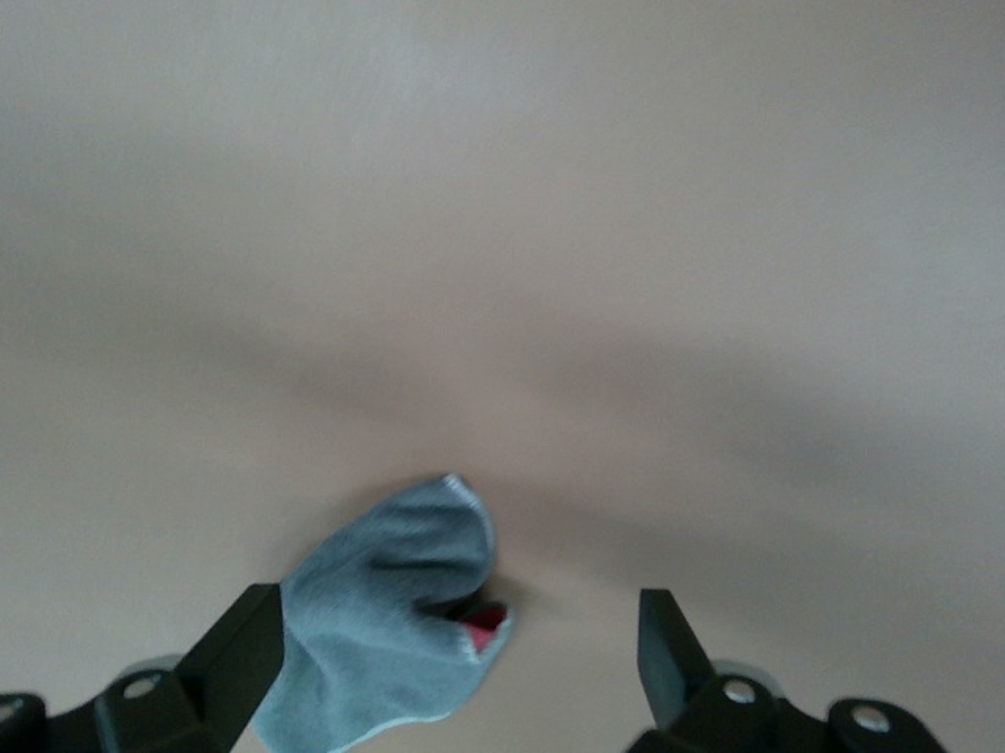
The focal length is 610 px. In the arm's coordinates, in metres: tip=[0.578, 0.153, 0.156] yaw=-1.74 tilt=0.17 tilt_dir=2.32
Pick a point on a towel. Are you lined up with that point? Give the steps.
Towel: at (393, 639)
Going straight down, the gripper lands at: (513, 420)
Error right in the image ≈ -0.050 m
Error up in the image ≈ -0.083 m
Image right, in the arm's axes = (cos(yaw), sin(yaw)) = (cos(-1.74), sin(-1.74)) = (-0.168, -0.986)
Image up, in the arm's axes = (-sin(yaw), cos(yaw)) = (0.986, -0.168)
Move = error right × image right + error up × image up = -0.050 × (-0.168, -0.986) + (-0.083) × (0.986, -0.168) = (-0.073, 0.063) m
Goal = tip + move = (0.578, 0.153) + (-0.073, 0.063) = (0.505, 0.216) m
Distance to move = √((-0.073)² + 0.063²) = 0.096 m
Lined up (within 0.02 m)? 0.096 ≥ 0.02, so no
